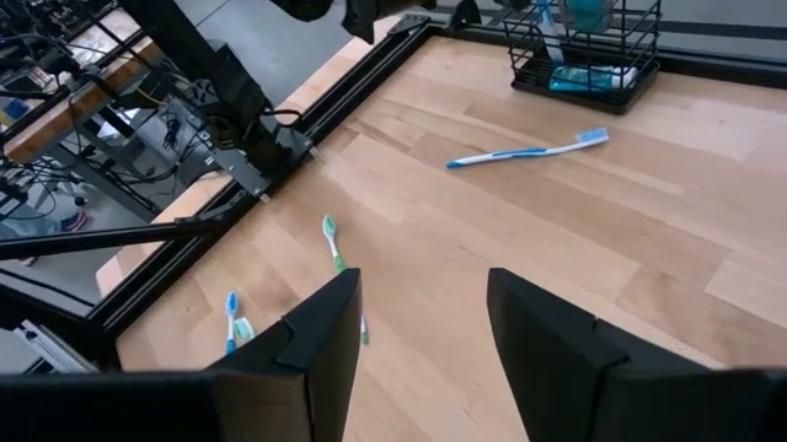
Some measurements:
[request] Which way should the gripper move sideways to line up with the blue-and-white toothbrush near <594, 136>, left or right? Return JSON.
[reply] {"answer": "right"}
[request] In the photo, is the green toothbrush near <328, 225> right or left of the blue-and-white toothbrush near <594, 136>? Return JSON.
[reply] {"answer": "left"}
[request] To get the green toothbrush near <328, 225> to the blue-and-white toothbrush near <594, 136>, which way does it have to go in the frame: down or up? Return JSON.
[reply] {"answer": "up"}
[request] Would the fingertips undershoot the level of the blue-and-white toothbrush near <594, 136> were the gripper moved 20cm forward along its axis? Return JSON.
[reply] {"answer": true}
